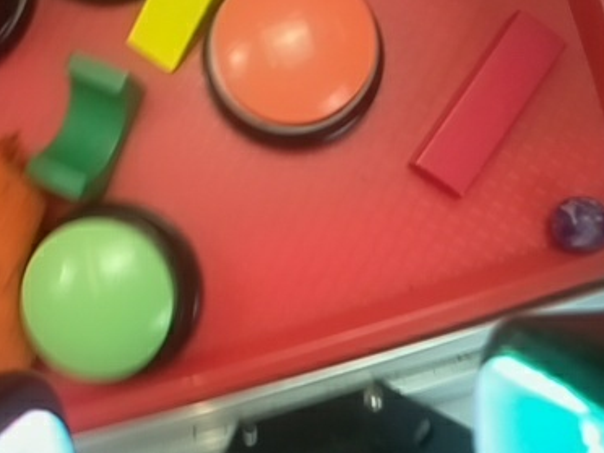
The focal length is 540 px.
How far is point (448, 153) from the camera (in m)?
0.25
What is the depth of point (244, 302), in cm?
26.8
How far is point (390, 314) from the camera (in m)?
0.26
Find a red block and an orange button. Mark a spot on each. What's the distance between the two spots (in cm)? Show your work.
Red block: pixel (522, 57), depth ≈ 25.2 cm
Orange button: pixel (294, 38), depth ≈ 23.3 cm
Difference in the image plane ≈ 11.0 cm
Depth difference = 25.2 − 23.3 = 1.9 cm
Distance = √(difference in the image plane² + depth difference²) = √(11.0² + 1.9²) = 11.2 cm
